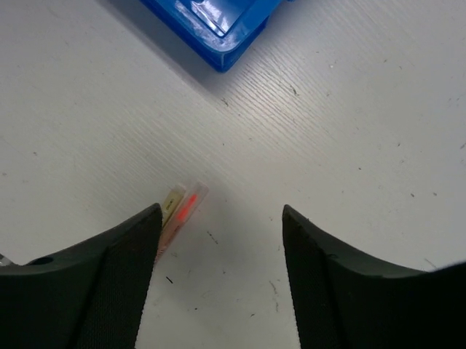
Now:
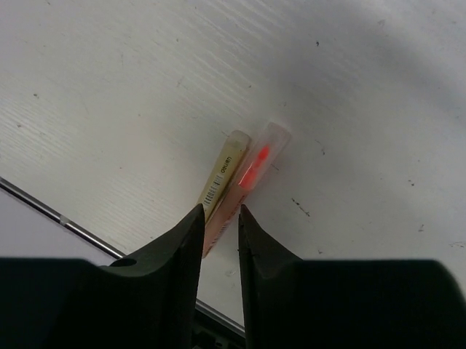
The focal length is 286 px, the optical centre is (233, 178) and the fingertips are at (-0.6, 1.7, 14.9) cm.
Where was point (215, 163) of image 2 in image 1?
[163, 202]
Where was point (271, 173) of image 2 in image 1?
[196, 214]
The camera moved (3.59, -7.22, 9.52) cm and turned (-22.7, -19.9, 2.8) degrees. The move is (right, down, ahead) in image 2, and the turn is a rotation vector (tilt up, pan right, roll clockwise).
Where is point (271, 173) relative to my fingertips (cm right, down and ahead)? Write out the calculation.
In image 1: (196, 214)
Lens distortion: small
With the camera's turn undone = (196, 214) rotated by (22.7, 19.9, -2.8) degrees = (297, 96)
Disparity in y = 96 - 173 = -77 px
Pixels from centre = 96 - 178 = -82 px
Depth = (focal length · move down - pixels from centre · move ahead) / disparity = (286 · (-7.22) - (-82) · 9.52) / (-77) = (-2064.92 - (-780.64)) / (-77) = -1284.28 / (-77) = 16.7 cm
Right of the camera = (x - centre x) · depth / focal length = (271 - 233) · 16.7 / 286 = 2.2 cm
Down from the camera = (y - centre y) · depth / focal length = (173 - 178) · 16.7 / 286 = -0.3 cm
From the fingertips = (right, down, depth) - fingertips = (2.2, -0.3, 16.7) - (-0.6, 1.7, 14.9) = (2.8, -2.0, 1.8) cm
Is that point where the fingertips would close? no
